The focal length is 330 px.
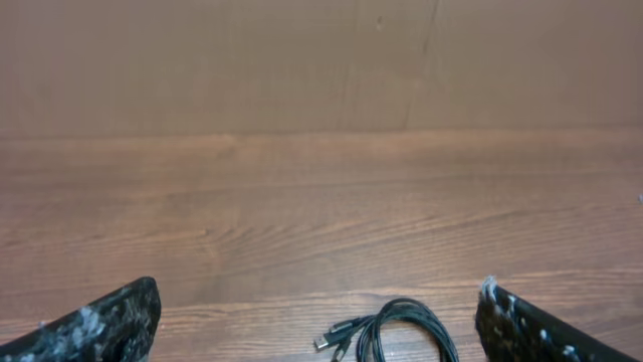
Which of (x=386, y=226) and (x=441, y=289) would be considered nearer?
(x=441, y=289)

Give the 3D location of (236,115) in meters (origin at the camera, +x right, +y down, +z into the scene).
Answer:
(-0.173, -0.135, 0.658)

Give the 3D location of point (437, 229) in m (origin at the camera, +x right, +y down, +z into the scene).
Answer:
(0.185, 0.077, 0.525)

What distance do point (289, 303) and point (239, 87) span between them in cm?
40.9

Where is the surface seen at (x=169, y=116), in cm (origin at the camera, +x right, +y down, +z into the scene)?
(-30.1, -13.0, 64.0)

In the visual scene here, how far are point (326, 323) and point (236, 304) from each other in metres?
0.115

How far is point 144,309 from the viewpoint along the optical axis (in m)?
0.087

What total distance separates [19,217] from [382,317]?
0.551 m

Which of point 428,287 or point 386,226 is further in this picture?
point 386,226

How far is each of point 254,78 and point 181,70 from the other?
0.130 metres

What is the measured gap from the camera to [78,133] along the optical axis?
2.088 ft

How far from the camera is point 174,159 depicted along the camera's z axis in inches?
24.04

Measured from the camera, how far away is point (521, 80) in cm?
69.4

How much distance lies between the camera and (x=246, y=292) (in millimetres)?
426

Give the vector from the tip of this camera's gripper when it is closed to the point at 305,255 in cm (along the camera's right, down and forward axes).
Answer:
(-2.3, 7.3, 37.7)

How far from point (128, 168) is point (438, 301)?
0.558 metres

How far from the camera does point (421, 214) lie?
0.547 m

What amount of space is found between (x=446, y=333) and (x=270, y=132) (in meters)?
0.490

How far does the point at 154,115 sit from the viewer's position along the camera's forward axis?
0.634 meters

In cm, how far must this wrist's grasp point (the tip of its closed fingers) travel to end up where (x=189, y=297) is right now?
37.9

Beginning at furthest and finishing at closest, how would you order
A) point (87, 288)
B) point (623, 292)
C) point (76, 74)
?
point (76, 74) → point (623, 292) → point (87, 288)

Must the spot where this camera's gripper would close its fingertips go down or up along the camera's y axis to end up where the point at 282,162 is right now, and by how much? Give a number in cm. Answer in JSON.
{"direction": "up", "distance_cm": 7.1}

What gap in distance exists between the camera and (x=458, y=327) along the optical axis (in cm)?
40.8

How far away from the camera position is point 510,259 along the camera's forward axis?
1.603ft

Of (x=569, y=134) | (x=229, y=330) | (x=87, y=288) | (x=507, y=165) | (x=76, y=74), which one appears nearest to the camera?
(x=229, y=330)

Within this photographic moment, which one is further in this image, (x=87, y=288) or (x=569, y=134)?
(x=569, y=134)

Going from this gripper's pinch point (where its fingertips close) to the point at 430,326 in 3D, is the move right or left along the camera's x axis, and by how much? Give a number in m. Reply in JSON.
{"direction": "right", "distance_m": 0.131}
